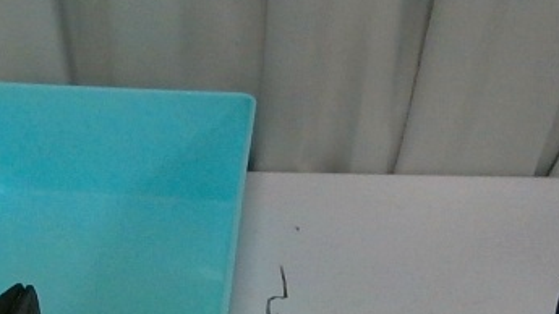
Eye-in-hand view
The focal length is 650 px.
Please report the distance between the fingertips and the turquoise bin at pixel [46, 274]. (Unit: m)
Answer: 0.404 m.
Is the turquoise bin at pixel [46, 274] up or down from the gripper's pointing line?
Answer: Down.
